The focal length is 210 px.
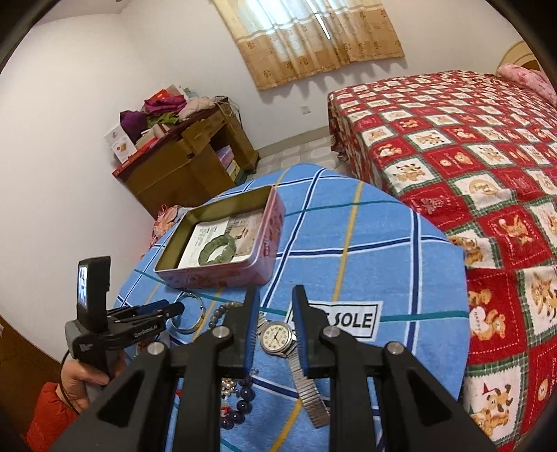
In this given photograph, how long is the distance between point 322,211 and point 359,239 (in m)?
0.082

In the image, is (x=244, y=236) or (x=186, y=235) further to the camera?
(x=186, y=235)

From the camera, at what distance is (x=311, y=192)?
33.6cm

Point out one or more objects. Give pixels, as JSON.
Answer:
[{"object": "curtained window", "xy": [313, 38]}]

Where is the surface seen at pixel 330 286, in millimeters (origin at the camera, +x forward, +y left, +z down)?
(211, -60, 51)

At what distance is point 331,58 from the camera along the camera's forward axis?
137.0 cm

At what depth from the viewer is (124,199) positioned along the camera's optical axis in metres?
1.231

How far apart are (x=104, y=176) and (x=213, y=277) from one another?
4.651 feet

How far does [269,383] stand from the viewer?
167 mm

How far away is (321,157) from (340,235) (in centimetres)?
168.4

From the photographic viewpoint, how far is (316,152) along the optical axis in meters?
1.848

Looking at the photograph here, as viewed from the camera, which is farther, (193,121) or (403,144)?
(193,121)

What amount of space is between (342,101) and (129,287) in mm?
1021

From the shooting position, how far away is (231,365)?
2.57 inches

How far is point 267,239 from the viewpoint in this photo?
0.882ft

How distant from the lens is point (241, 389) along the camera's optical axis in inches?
6.49

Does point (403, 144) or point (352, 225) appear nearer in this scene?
point (352, 225)

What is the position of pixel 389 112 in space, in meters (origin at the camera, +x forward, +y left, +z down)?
(0.475, -0.342, -0.363)
